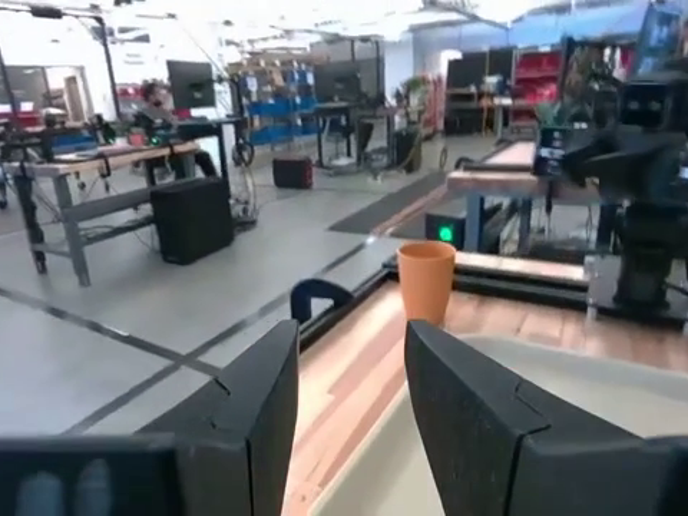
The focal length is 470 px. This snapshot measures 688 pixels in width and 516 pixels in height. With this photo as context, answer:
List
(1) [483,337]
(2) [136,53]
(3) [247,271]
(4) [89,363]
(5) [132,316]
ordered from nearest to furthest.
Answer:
(1) [483,337] < (4) [89,363] < (5) [132,316] < (3) [247,271] < (2) [136,53]

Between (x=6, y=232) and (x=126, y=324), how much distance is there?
9.515 ft

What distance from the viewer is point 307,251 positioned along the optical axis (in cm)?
352.2

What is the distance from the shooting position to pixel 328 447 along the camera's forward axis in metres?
0.44

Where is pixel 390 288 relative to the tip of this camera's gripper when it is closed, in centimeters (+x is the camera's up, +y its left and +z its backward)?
(-3.1, -7.2, -66.4)

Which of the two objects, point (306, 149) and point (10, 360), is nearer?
point (10, 360)

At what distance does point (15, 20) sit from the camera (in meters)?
3.50

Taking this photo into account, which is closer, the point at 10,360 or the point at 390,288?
the point at 390,288

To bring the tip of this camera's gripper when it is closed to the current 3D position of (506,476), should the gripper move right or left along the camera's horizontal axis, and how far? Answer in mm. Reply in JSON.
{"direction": "right", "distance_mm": 19}

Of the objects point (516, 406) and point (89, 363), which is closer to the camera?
point (516, 406)

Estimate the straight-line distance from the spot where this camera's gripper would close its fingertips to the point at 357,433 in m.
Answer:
0.38

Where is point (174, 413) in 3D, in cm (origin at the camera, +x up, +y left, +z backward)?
(-2.1, 2.3, -6.1)

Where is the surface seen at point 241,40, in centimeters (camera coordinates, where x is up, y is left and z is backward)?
(250.2, 118.5, -528.4)

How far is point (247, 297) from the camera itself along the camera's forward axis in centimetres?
278.8

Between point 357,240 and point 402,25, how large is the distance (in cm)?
297.6

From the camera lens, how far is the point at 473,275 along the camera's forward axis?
787 mm

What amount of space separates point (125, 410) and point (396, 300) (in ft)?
5.08

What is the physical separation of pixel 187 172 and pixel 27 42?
195.1 centimetres

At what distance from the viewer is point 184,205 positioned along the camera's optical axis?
3216 millimetres

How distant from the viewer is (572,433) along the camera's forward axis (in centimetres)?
6.0

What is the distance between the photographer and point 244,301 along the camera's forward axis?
2746mm

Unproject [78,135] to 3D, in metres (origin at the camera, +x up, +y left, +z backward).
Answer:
(0.987, 2.142, -3.598)

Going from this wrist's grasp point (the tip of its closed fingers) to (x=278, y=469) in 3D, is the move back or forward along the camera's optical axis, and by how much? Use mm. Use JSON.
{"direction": "back", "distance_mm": 34}

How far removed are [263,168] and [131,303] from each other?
3.67 meters

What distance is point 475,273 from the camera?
31.12 inches

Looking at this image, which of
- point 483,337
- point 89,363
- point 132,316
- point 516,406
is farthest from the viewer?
point 132,316

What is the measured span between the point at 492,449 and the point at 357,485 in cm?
35.5
